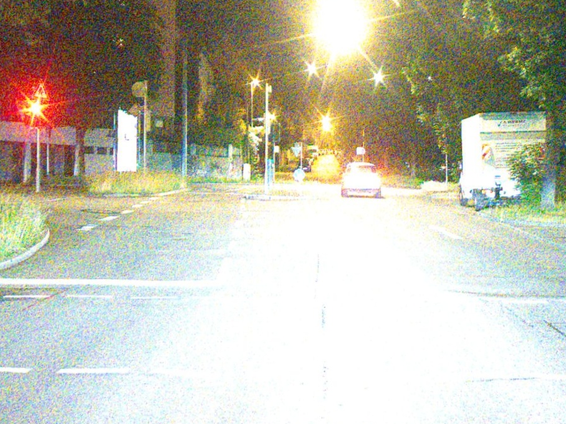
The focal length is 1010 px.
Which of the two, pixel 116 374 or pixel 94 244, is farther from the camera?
pixel 94 244

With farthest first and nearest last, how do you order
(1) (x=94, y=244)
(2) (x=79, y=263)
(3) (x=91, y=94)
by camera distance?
(3) (x=91, y=94) > (1) (x=94, y=244) > (2) (x=79, y=263)

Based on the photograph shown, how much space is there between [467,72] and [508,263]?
2681 centimetres

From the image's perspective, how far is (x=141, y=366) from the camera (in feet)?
25.2

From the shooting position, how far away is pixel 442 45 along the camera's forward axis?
42.7 m

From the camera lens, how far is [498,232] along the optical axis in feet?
75.9

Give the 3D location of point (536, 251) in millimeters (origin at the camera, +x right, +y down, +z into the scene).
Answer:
(4554, 679, 17903)

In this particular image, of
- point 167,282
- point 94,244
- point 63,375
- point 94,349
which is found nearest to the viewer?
point 63,375

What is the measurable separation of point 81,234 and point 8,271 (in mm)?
6590

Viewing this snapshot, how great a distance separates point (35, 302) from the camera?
11.1 metres

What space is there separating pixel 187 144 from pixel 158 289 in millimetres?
57133

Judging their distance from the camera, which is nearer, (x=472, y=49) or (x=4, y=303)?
(x=4, y=303)

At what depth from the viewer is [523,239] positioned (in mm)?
21060

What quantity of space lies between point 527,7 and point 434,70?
14.8 m

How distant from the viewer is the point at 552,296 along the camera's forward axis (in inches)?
457

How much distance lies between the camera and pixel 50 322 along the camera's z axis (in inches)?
386

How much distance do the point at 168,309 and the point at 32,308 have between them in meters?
1.43

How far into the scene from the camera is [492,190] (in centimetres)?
3140

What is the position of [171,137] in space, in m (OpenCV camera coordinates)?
(-7.64, -4.90, 69.37)

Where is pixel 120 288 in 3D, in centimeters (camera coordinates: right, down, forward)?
(-194, 87, 1229)

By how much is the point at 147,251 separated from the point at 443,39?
2827 cm

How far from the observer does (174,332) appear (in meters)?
9.15
